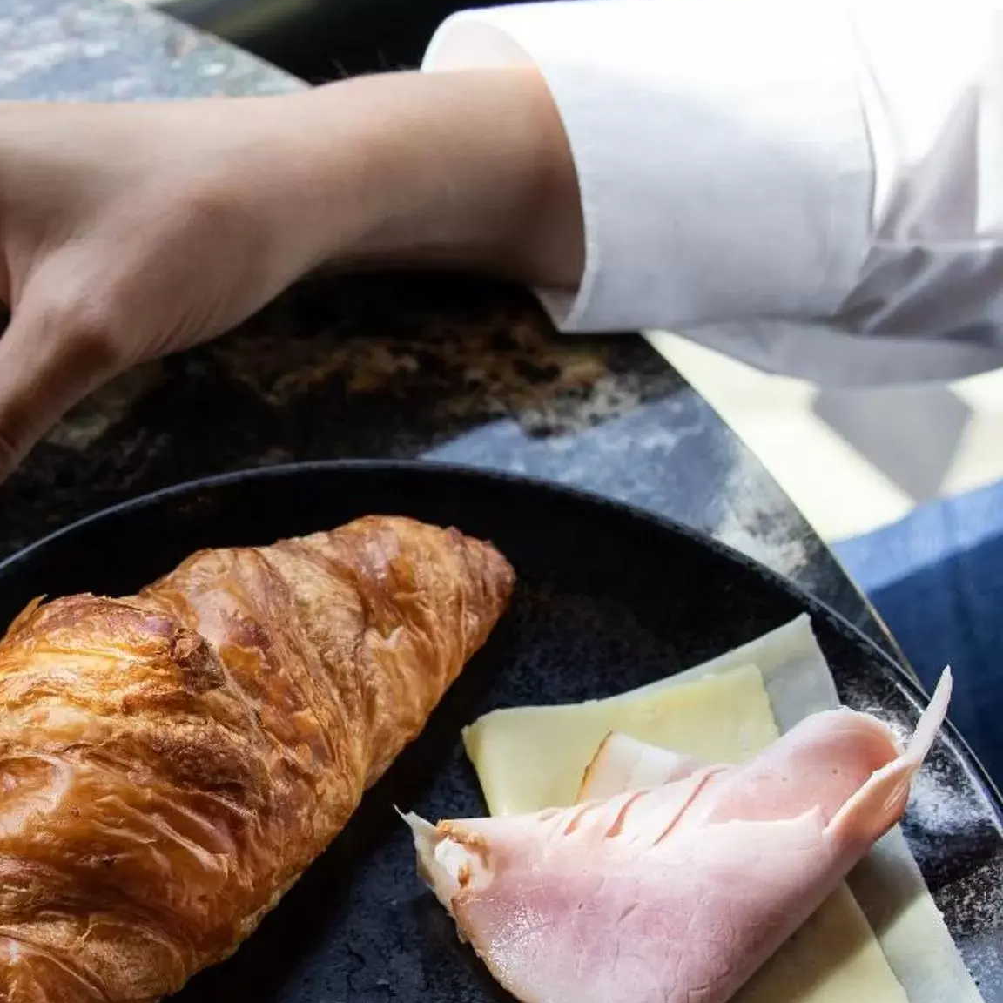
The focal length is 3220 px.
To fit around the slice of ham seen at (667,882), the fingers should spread 5.0 cm.
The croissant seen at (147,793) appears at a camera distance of 57.2 cm.
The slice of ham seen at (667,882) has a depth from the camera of 57.4 cm.
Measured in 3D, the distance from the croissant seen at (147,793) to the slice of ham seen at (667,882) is 9.4 cm.
